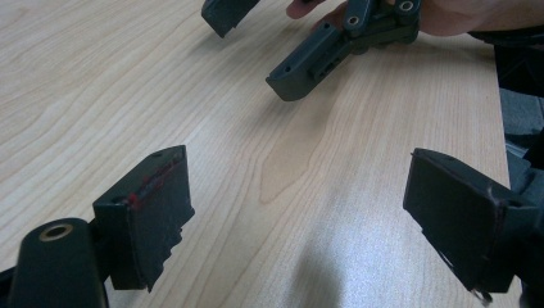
The camera sees point (442, 181) at a depth of eight centimetres.
Point (25, 127) appears at a camera distance of fourteen centimetres.
From the camera's viewpoint, the farther of point (475, 154) and point (95, 135) is point (475, 154).
